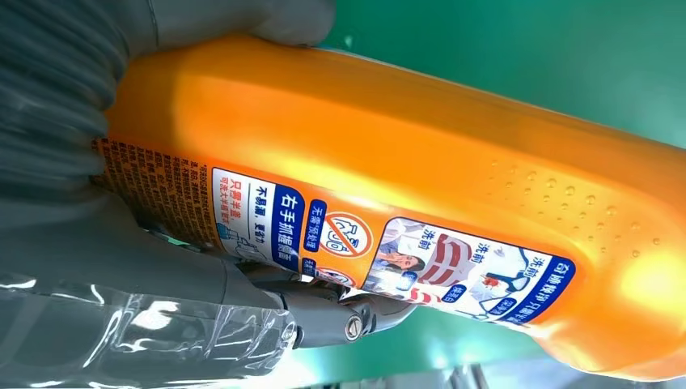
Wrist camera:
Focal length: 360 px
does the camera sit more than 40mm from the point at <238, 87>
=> Yep.
